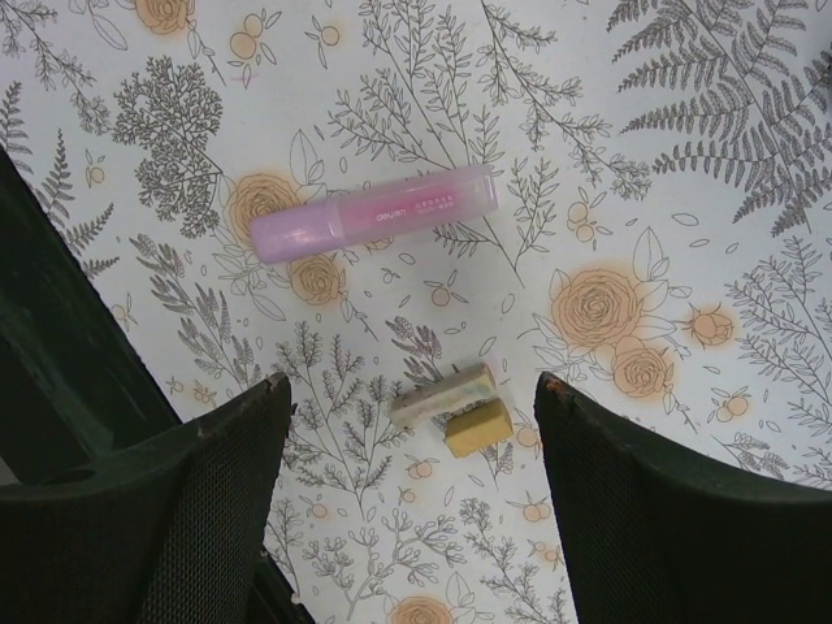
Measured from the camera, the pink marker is 23.2 cm away.
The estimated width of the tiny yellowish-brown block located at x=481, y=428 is 1.9 cm.
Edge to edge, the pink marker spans 2.3 cm.
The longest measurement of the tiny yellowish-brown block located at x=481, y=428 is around 3.4 cm.
